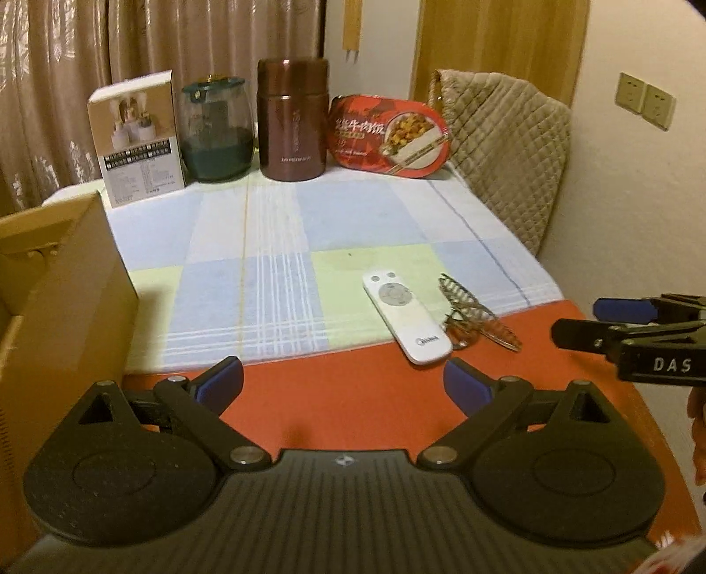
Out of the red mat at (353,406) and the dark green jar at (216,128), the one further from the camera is the dark green jar.
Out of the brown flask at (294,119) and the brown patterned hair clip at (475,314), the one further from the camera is the brown flask.
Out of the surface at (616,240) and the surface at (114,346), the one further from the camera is the surface at (616,240).
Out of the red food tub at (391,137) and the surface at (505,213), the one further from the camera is the surface at (505,213).
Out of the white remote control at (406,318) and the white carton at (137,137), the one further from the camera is the white carton.
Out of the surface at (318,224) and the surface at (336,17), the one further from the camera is the surface at (336,17).
